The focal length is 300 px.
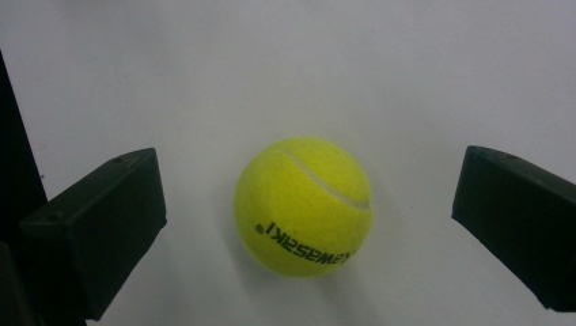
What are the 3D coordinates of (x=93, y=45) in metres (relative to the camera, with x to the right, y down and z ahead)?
(-0.140, -0.084, 0.211)

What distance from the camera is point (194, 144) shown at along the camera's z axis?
0.618 ft

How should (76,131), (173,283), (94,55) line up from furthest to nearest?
(94,55)
(76,131)
(173,283)

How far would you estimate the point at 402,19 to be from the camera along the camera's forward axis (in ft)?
0.76

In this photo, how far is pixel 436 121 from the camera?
0.663 ft

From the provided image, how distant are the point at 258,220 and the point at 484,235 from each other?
76mm

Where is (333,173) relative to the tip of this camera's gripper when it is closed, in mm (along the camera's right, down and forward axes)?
(10, -2, 9)

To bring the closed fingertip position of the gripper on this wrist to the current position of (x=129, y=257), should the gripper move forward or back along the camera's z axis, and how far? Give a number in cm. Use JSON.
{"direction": "back", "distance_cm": 4.0}

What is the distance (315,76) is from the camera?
21.0 cm

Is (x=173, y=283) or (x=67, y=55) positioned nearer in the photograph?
(x=173, y=283)

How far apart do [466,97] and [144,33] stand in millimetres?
239

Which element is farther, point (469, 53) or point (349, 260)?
point (469, 53)

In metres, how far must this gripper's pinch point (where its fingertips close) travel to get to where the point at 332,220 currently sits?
0.02

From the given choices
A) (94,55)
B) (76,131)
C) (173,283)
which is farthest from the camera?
(94,55)

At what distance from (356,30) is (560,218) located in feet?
0.66

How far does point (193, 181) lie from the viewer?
0.591ft

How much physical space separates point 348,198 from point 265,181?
3.4cm

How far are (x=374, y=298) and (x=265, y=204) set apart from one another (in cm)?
9.2

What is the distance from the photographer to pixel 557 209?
6.2 cm

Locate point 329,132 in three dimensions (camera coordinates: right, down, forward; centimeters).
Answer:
(2.8, -2.0, 19.6)

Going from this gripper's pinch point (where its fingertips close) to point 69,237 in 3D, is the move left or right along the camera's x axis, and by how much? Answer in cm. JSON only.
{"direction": "left", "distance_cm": 5.0}

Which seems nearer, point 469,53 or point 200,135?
point 200,135

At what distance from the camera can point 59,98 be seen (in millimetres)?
195

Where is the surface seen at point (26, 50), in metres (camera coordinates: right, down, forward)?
(-0.184, -0.079, 0.207)

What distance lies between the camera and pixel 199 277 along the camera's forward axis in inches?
6.37

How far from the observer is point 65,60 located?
205mm

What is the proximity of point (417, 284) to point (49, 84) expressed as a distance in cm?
26.6
